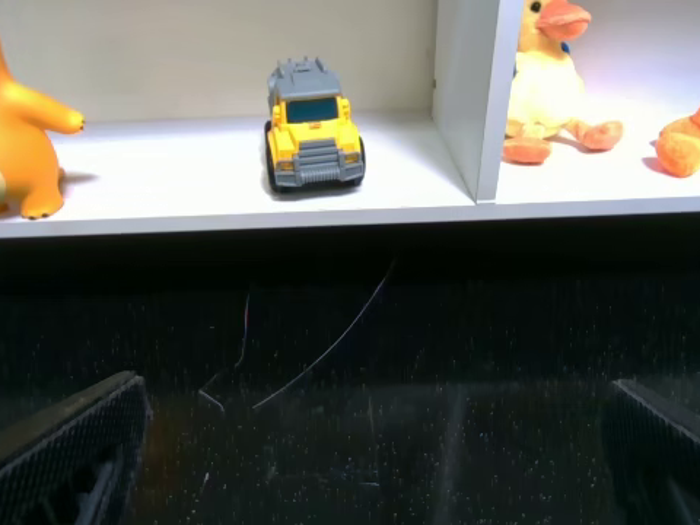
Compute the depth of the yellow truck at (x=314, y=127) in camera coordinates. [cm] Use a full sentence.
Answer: Measured from the camera, the yellow truck at (x=314, y=127) is 31.7 centimetres away.
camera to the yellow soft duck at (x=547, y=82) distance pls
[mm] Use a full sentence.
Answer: From where the picture was taken, the yellow soft duck at (x=547, y=82) is about 378 millimetres away.
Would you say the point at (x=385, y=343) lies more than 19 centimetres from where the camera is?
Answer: yes
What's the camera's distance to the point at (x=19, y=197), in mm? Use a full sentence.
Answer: Looking through the camera, the point at (x=19, y=197) is about 303 millimetres away.
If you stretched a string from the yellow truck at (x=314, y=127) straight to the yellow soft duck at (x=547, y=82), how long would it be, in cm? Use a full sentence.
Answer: Taking depth into account, the yellow truck at (x=314, y=127) and the yellow soft duck at (x=547, y=82) are 19.9 centimetres apart.
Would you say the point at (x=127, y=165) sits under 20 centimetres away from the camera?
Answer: no
